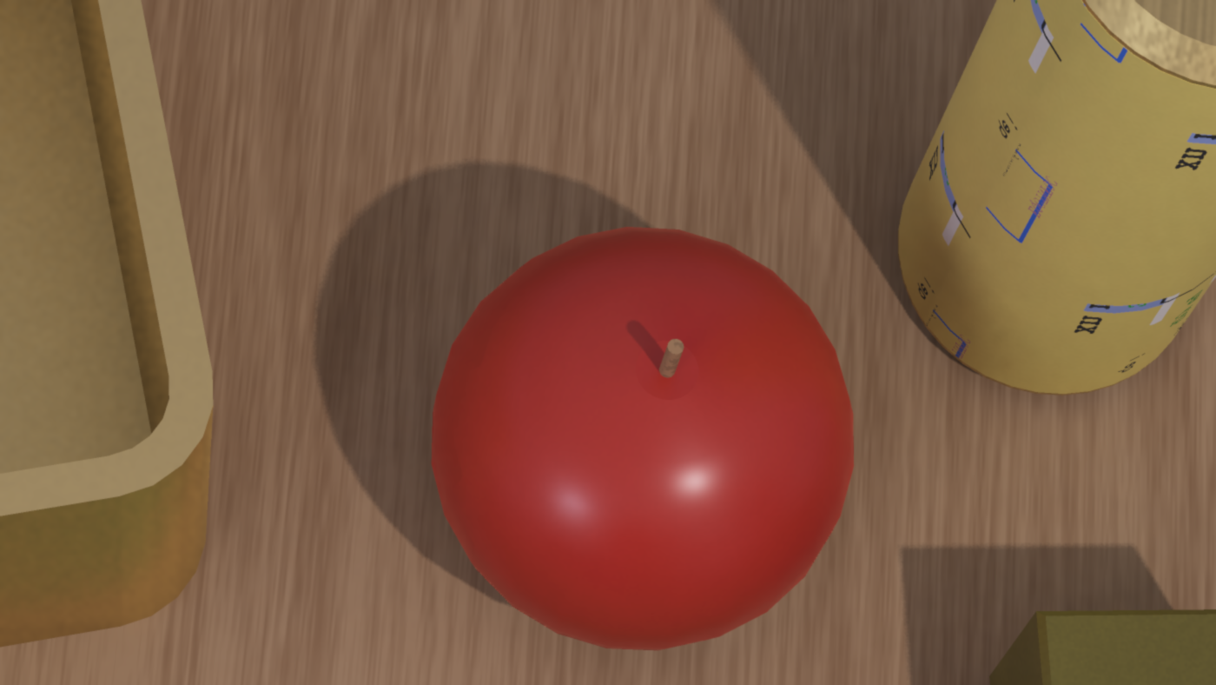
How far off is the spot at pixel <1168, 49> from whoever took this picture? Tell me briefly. Close to 55.9 cm.
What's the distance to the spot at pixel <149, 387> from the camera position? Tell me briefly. Somewhere near 64.2 cm.
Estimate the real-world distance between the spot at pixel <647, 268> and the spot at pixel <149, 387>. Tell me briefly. It comes to 8.7 cm.
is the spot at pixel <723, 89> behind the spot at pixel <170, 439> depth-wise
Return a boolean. true
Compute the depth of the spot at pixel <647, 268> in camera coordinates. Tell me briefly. Somewhere near 61.7 cm.
